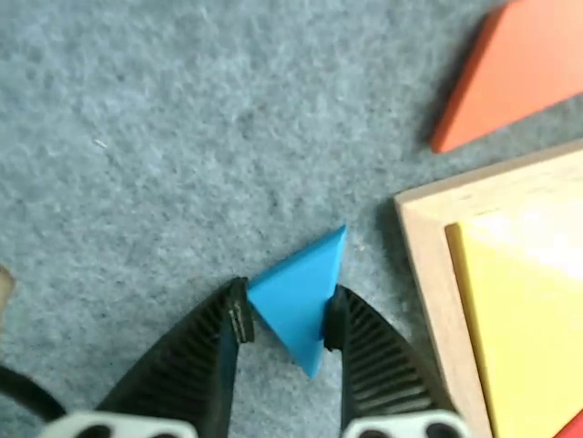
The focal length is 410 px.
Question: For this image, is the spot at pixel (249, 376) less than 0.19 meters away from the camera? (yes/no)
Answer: Yes.

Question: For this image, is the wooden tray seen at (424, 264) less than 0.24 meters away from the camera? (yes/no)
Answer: Yes.

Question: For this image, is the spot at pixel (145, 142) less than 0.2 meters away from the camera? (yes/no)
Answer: Yes.

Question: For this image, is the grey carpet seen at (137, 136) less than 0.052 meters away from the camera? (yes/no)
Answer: No.

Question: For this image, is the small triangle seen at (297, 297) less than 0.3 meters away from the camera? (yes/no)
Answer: Yes.

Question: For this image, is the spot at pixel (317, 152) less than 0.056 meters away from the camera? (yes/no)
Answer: No.

